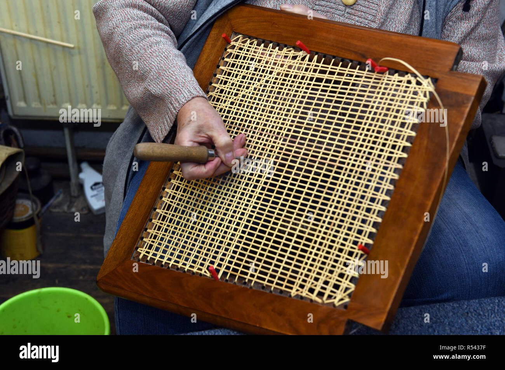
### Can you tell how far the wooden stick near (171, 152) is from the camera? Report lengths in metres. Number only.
0.971

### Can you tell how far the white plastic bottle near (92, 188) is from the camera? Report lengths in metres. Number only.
2.175

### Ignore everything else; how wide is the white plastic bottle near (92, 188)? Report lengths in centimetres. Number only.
6.2

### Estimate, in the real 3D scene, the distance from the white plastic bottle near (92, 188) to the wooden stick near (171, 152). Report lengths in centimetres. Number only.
126.8

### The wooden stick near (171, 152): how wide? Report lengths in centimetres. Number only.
2.3

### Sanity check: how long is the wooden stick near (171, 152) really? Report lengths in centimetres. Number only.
10.9

